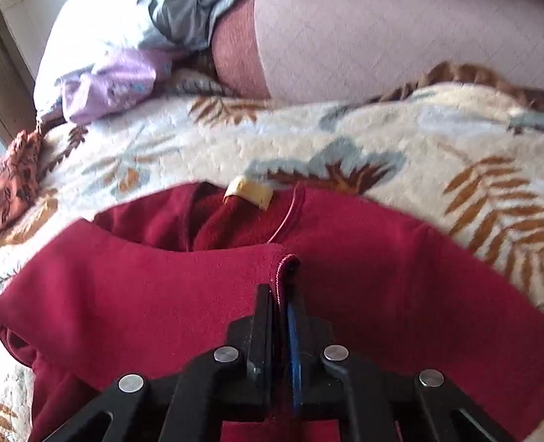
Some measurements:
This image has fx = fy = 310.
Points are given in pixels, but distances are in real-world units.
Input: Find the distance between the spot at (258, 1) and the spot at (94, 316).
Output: 42.1 cm
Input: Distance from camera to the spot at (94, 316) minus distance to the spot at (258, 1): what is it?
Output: -18.1 cm
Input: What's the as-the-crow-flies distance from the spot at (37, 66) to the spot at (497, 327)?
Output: 130.3 cm
